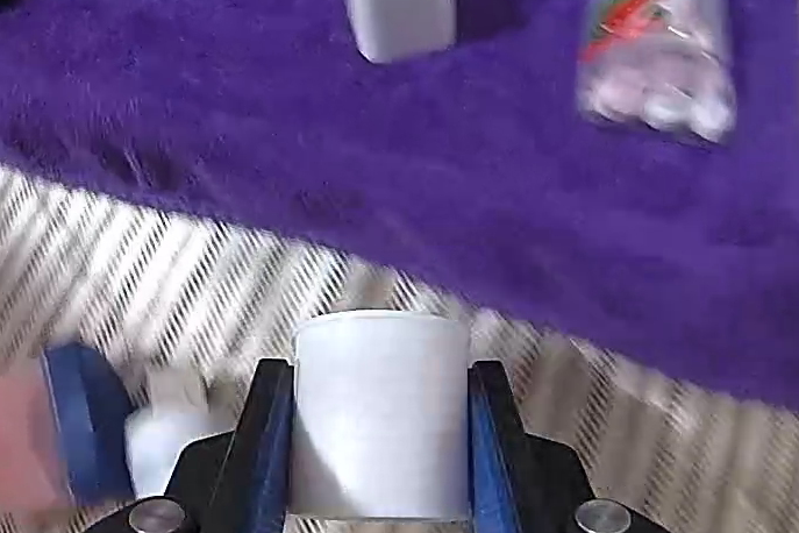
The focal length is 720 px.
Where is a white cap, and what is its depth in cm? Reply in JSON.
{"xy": [380, 416], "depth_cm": 10.0}
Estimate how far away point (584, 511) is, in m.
0.079
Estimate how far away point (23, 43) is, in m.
0.211
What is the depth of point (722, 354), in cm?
12.9
